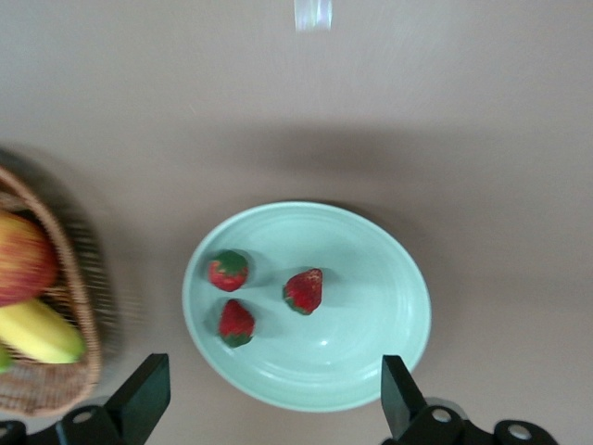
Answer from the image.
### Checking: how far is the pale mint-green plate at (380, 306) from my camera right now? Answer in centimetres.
29.8 centimetres.

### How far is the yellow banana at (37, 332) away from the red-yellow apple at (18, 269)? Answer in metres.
0.071 metres.

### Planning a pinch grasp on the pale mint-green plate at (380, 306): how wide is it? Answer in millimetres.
198 millimetres.

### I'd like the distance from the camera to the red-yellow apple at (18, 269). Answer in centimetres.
26.9 centimetres.

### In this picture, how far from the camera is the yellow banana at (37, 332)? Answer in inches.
12.1 inches.

